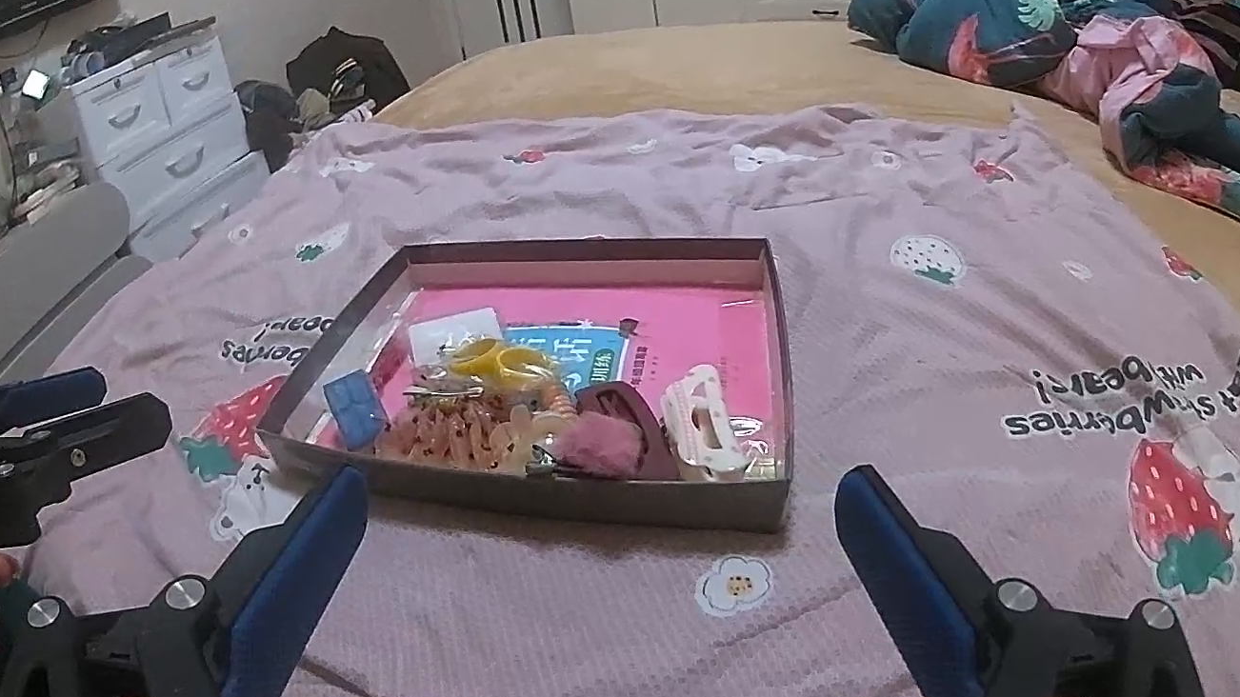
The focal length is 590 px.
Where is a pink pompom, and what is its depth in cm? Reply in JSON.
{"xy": [604, 446], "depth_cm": 25.6}
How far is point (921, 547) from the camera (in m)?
0.076
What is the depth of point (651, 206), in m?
0.535
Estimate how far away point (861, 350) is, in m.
0.344
